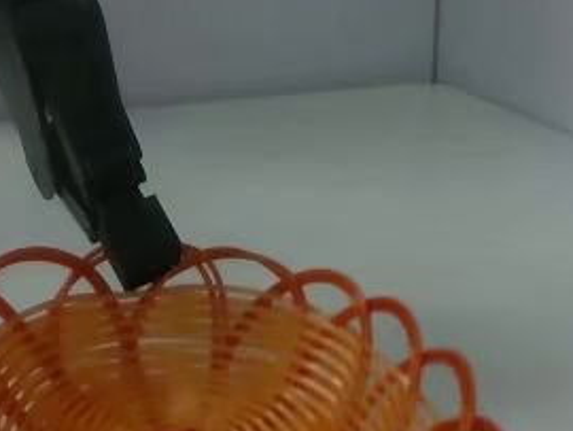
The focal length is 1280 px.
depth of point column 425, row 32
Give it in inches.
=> 35.5 inches
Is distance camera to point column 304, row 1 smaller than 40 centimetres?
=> no
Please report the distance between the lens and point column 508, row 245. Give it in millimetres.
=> 599 millimetres
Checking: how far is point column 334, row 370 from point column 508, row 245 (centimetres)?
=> 24.8 centimetres
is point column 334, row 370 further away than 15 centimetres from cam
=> yes
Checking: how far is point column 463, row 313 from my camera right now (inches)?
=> 20.6 inches
